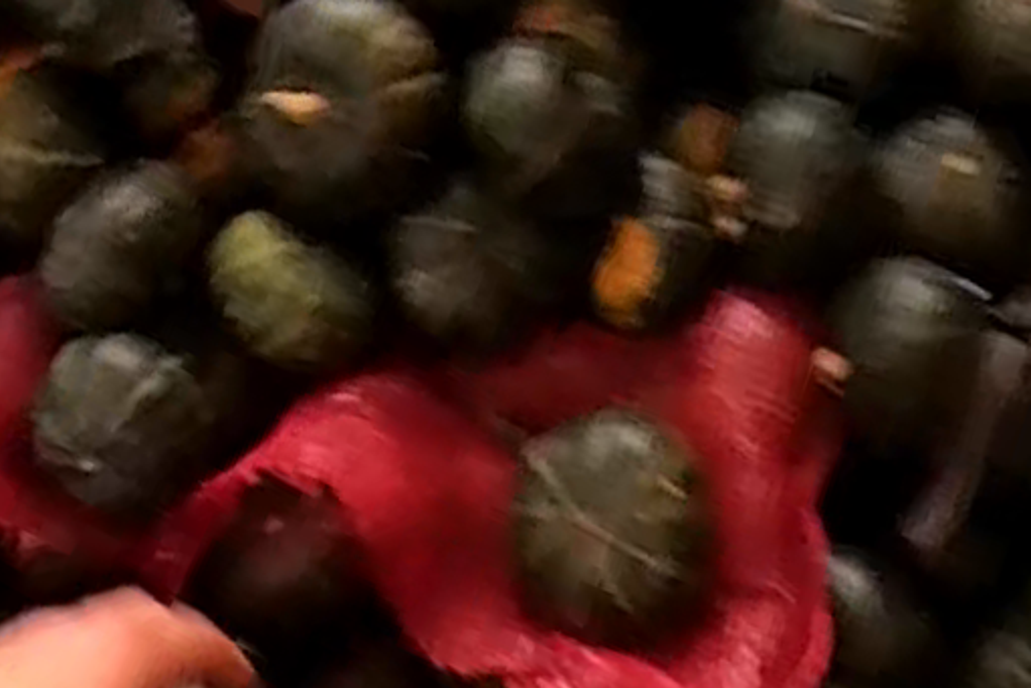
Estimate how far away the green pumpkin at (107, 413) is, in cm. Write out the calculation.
Endpoints: (119, 332), (118, 514)
Real span ≈ 8.8 cm
Span in the image = sqrt((119 - 118)^2 + (514 - 332)^2) = 182 px
Focal length ≈ 1400 px
Distance from the camera = focal length * real span / span in the image = 1400 * 8.8 / 182 = 67.7 cm
